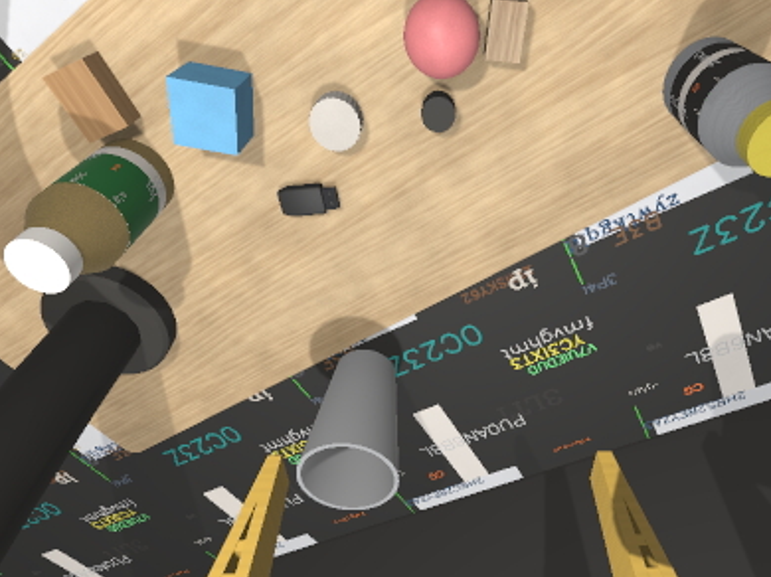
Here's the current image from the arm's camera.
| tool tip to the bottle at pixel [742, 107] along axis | 17.6 cm |
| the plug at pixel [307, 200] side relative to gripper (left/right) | Left |
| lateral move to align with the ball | Right 0.3 cm |
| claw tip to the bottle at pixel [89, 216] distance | 25.5 cm |
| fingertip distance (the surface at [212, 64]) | 29.8 cm |
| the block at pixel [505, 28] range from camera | 30.2 cm |
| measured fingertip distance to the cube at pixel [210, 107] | 26.2 cm |
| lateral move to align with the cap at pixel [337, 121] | Left 5.7 cm |
